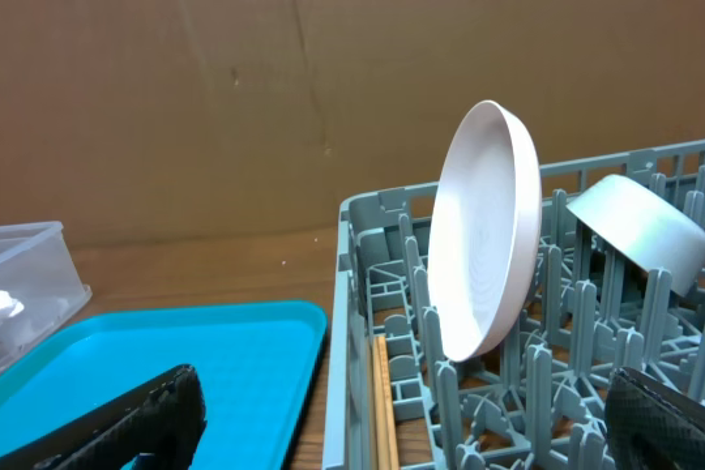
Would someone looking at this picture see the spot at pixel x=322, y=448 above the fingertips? No.
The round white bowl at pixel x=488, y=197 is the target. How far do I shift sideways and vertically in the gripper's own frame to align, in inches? Right 2.6 in and down 1.6 in.
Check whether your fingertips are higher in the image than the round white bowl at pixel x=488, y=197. No.
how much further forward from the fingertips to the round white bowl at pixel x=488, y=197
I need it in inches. Around 9.5 in.
